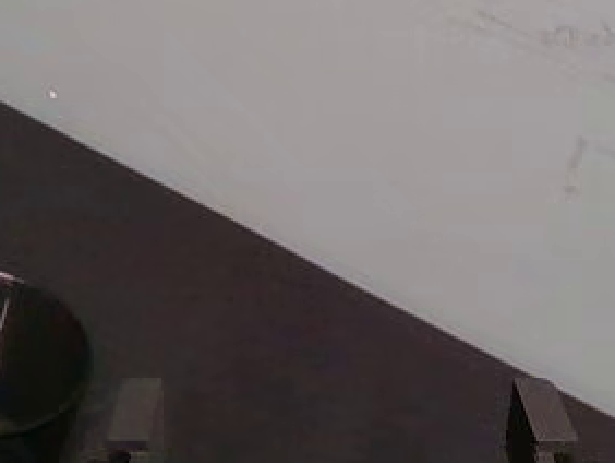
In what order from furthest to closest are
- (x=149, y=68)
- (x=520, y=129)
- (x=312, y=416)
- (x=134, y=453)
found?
1. (x=149, y=68)
2. (x=520, y=129)
3. (x=312, y=416)
4. (x=134, y=453)

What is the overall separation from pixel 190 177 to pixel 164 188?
0.049 feet

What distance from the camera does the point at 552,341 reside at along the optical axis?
1.377 feet

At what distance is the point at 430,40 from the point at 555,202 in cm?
9.3

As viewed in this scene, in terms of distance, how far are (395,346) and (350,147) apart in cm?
9.5

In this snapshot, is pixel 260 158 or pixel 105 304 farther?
pixel 260 158

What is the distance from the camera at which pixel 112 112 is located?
1.446 ft

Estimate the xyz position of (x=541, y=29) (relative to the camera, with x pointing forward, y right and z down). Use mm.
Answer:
(360, 100, -87)

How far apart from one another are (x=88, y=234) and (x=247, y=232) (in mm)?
83

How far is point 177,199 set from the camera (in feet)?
1.447

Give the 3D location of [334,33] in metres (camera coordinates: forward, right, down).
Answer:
(0.388, 0.012, -0.091)

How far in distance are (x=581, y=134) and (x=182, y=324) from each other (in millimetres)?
191

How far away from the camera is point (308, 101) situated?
1.331ft

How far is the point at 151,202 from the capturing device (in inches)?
16.97

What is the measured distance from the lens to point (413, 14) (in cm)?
37.4

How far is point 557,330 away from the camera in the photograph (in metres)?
0.417

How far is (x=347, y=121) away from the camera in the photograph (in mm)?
404

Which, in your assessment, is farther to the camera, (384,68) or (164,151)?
(164,151)

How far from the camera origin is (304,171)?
16.57 inches

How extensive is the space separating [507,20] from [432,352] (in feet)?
0.513

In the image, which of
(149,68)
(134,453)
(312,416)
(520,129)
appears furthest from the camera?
(149,68)

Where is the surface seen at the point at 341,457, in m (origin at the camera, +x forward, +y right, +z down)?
(0.339, 0.013, 0.086)
